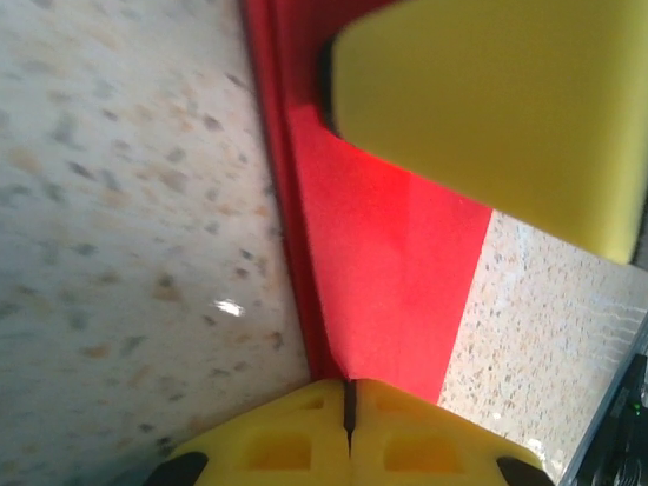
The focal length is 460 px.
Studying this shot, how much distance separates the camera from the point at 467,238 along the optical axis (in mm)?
129

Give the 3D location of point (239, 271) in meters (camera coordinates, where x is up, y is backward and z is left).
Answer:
(-0.005, -0.075, 0.014)

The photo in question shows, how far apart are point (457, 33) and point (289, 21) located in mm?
31

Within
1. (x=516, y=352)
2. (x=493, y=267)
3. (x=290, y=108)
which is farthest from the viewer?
(x=516, y=352)

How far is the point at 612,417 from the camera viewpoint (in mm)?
365

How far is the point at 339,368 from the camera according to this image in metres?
0.10

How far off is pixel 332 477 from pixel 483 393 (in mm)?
120

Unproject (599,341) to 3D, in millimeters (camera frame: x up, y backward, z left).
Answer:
(-67, -301, -187)

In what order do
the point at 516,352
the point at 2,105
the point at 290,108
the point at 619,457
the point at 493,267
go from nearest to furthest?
the point at 2,105 < the point at 290,108 < the point at 493,267 < the point at 516,352 < the point at 619,457

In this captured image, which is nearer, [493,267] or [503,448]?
[503,448]

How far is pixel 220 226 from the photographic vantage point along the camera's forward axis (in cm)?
7.1

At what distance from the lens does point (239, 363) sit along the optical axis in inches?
3.08

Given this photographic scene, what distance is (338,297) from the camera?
0.09m

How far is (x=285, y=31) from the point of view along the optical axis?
7.0cm

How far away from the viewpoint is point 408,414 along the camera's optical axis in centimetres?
7.4

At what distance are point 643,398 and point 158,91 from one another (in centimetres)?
61.5

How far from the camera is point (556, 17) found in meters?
0.04

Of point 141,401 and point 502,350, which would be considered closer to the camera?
point 141,401

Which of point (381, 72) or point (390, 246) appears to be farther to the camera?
point (390, 246)

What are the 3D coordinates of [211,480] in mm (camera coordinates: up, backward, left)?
(-30, -59, 14)

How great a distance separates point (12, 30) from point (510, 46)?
5.2 cm

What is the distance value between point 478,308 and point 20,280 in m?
0.13
